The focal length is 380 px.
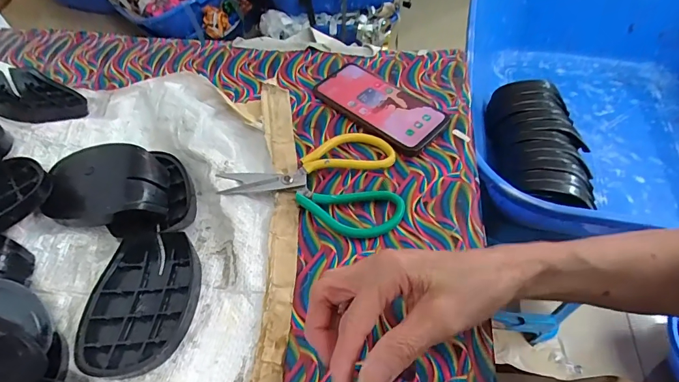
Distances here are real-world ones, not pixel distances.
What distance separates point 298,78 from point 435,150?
0.21m

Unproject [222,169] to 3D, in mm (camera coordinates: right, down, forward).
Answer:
(-124, -22, 406)

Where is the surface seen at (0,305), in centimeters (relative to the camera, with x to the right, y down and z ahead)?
(-26.5, 8.9, 29.9)

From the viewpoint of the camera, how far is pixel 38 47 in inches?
22.68

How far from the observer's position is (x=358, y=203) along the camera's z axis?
39.7 centimetres

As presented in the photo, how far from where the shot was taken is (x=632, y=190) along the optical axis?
0.67 metres

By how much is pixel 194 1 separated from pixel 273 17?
32.8 centimetres

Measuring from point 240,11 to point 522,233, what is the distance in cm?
158.5

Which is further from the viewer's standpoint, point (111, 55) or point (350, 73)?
point (111, 55)

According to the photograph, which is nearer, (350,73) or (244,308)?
(244,308)

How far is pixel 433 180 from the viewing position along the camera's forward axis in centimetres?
41.1

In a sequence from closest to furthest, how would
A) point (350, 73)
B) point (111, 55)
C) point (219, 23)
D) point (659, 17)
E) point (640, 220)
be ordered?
point (350, 73)
point (111, 55)
point (640, 220)
point (659, 17)
point (219, 23)

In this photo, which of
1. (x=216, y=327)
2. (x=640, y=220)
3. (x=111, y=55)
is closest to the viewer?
(x=216, y=327)

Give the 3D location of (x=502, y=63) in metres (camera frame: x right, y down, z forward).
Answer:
(0.375, -0.293, 0.882)

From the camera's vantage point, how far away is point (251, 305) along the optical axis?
1.086ft

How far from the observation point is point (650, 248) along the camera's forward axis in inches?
12.20

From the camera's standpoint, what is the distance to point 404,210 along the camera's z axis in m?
0.39

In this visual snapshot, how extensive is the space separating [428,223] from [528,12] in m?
0.79

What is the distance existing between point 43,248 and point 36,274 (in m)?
0.03

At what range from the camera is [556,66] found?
34.70 inches

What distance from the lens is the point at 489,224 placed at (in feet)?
2.12

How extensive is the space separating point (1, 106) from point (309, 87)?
353 millimetres
